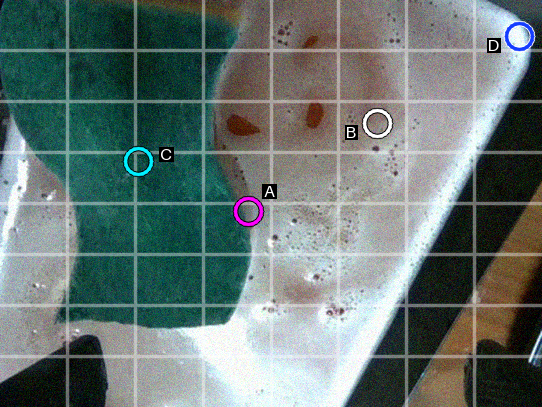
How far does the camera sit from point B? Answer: It's 18 cm away.
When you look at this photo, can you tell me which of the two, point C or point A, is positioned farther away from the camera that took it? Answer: Point A.
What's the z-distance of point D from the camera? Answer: Approximately 17 cm.
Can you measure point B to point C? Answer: It's about 10 cm.
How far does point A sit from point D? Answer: Close to 13 cm.
